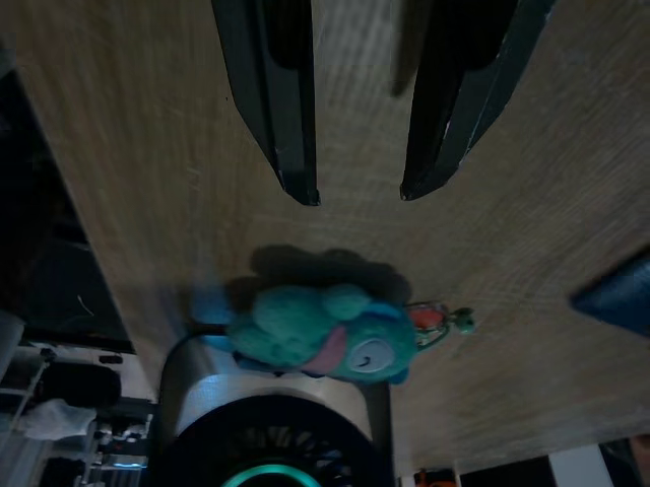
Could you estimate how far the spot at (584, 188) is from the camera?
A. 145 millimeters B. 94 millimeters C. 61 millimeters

A. 145 millimeters

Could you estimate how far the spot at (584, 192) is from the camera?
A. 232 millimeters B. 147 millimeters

B. 147 millimeters

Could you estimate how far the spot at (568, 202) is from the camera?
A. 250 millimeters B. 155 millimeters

B. 155 millimeters

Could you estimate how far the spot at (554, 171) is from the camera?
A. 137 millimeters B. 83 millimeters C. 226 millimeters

A. 137 millimeters

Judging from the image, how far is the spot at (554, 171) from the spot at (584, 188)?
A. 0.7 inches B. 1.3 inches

A. 0.7 inches

